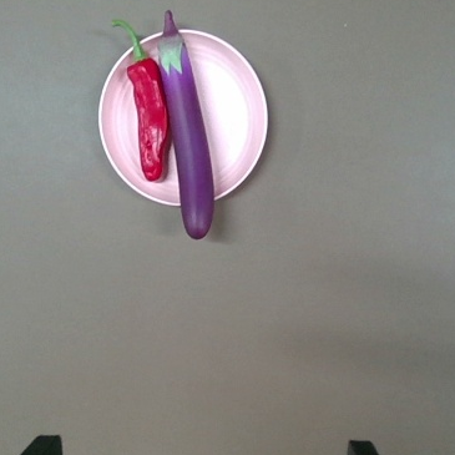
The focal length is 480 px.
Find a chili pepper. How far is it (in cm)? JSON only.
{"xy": [145, 71], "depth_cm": 54.1}
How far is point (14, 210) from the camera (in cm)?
61.8
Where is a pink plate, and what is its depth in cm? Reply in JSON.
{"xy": [227, 84], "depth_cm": 57.3}
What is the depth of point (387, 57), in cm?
56.7
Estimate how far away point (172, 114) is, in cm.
54.1
